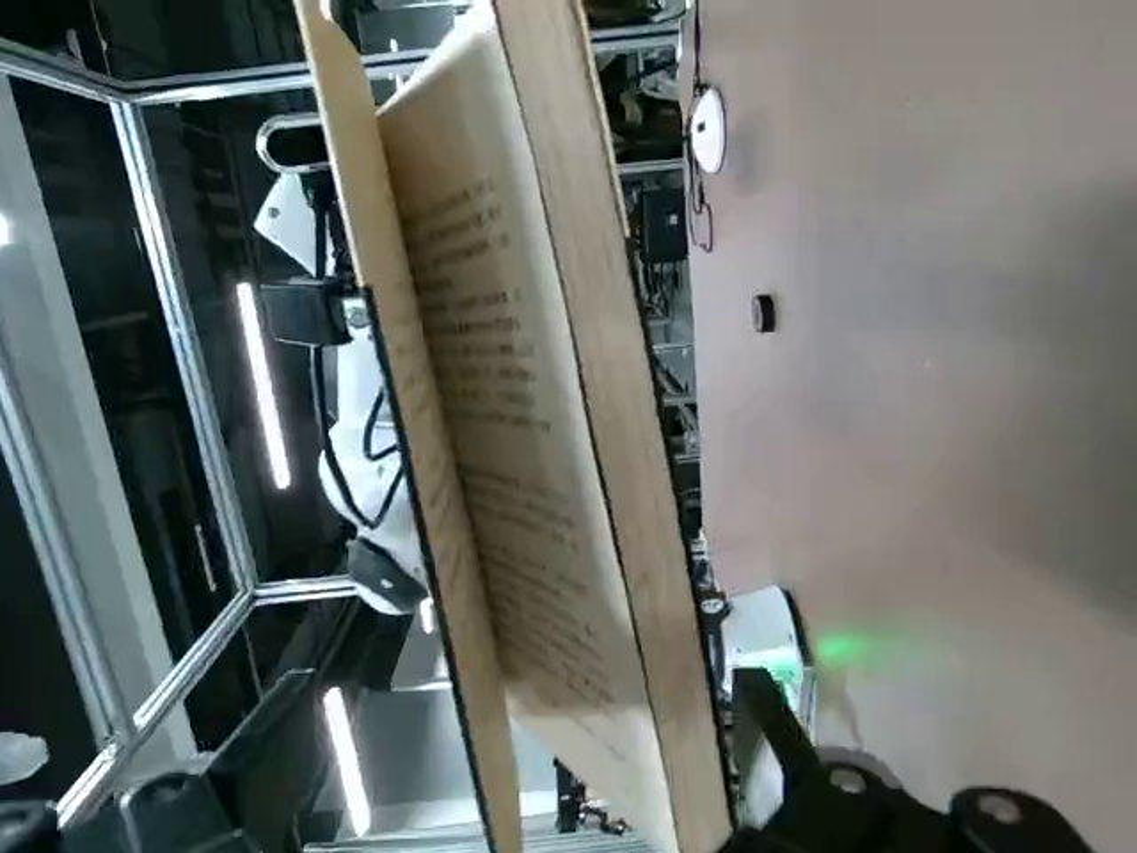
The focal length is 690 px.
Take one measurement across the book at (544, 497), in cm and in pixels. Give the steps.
Actual size ≈ 18.7 cm
Edge pixels: (446, 39), (611, 807)
Size in the image = √((611 - 446)² + (807 - 39)²) = 786 px
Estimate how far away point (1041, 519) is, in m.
0.461
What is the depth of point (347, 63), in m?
0.164
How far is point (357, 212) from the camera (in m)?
0.147
